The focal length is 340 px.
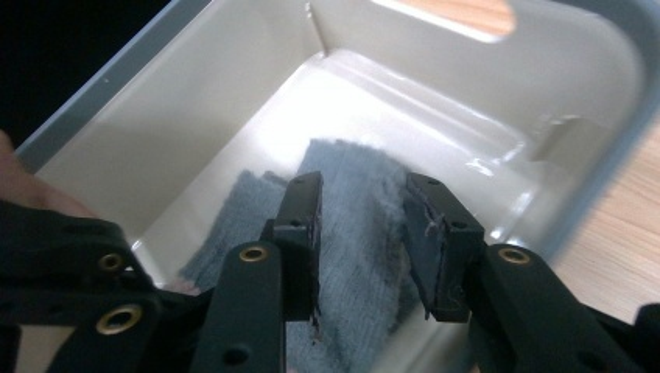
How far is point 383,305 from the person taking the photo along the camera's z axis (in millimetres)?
159

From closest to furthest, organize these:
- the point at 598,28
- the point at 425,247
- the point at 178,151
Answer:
the point at 425,247, the point at 598,28, the point at 178,151

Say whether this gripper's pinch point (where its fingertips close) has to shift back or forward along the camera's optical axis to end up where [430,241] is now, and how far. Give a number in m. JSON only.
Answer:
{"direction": "back", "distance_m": 0.027}

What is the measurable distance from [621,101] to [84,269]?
161 mm

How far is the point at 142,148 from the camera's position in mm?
191

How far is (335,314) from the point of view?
16.1 centimetres

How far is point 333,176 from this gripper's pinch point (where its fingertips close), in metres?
0.085

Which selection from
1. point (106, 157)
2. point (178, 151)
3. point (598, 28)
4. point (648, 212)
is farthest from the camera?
point (178, 151)

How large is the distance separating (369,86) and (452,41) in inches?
2.54

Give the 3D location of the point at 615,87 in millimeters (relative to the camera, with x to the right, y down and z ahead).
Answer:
(97, -34, 113)

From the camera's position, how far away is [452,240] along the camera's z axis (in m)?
0.074

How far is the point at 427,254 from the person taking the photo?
0.281ft

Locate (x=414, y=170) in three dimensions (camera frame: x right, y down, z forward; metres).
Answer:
(0.048, -0.010, 0.189)

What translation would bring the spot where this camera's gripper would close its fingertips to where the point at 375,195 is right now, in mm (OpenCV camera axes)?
(16, -4, 69)

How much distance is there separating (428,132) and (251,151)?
0.113 meters

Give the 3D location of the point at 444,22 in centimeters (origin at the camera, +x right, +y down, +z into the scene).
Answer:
(5.5, -7.9, 16.1)

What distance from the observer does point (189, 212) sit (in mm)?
218

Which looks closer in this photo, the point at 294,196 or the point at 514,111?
the point at 294,196

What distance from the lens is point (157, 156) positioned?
20.0cm

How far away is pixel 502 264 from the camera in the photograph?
0.218ft

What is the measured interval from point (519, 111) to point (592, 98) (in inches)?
1.62

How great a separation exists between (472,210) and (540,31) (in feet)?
0.278

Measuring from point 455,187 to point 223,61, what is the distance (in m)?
0.151

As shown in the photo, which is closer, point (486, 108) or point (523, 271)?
point (523, 271)

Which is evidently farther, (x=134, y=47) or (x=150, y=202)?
(x=150, y=202)

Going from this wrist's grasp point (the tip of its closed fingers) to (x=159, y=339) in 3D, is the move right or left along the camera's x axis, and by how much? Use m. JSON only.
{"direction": "left", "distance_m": 0.037}

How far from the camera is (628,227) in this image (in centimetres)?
15.5
